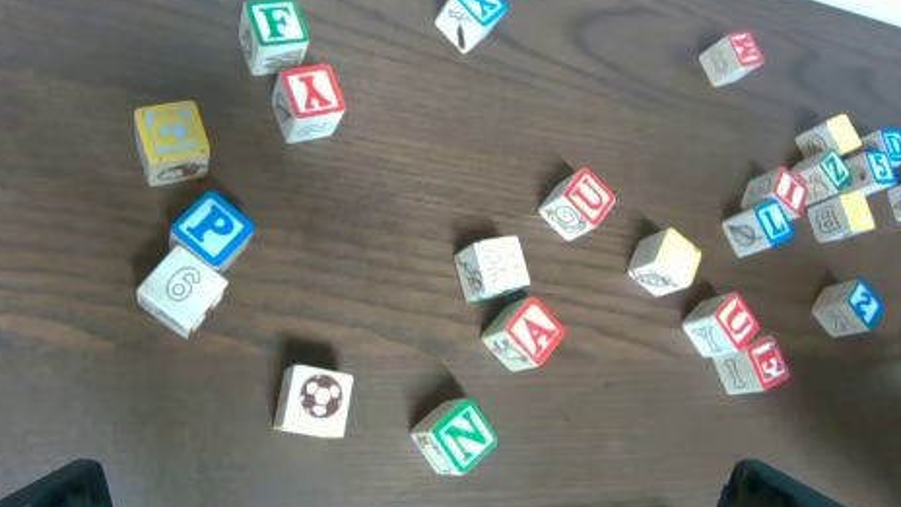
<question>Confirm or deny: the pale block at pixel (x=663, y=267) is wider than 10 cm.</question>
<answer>No</answer>
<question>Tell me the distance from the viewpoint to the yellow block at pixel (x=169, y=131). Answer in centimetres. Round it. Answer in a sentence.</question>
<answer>The depth of the yellow block at pixel (x=169, y=131) is 31 cm.</answer>
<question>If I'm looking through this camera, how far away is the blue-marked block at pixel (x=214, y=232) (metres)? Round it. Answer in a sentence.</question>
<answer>From the lens, the blue-marked block at pixel (x=214, y=232) is about 0.31 m away.</answer>
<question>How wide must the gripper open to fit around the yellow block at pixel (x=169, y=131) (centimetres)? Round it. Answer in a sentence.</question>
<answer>The true width of the yellow block at pixel (x=169, y=131) is 3 cm.</answer>
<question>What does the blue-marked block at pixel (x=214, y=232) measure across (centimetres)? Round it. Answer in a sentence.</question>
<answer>Edge to edge, the blue-marked block at pixel (x=214, y=232) spans 3 cm.</answer>
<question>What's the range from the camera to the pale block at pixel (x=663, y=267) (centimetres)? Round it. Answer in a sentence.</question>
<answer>In camera coordinates, the pale block at pixel (x=663, y=267) has a depth of 41 cm.</answer>
